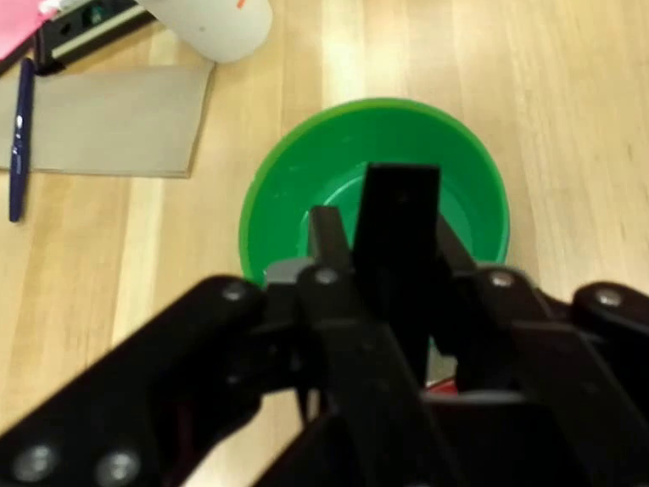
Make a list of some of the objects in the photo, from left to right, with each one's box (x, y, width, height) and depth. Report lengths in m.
blue pen: [9, 57, 26, 165]; 0.462 m
green bowl: [238, 98, 271, 185]; 0.318 m

